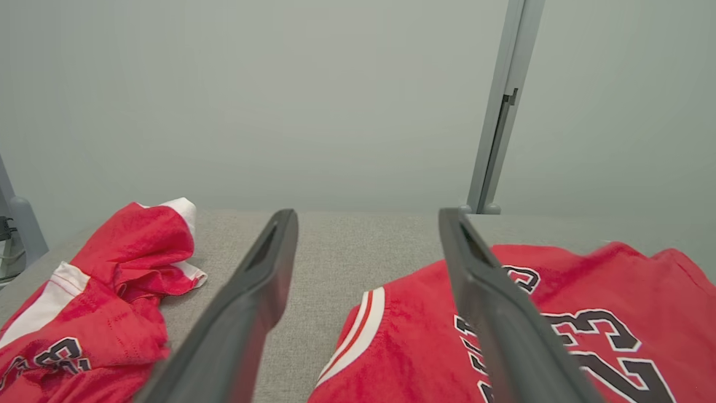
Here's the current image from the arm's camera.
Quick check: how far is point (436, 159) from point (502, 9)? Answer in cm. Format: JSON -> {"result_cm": 30.3}
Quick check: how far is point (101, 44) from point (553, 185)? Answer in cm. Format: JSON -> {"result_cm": 93.9}
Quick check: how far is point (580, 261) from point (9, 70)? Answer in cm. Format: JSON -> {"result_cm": 93.7}
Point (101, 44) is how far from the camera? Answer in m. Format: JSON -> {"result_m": 0.619}
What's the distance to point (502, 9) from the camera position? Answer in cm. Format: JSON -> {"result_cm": 61.8}
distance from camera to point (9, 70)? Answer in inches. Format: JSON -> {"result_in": 24.8}
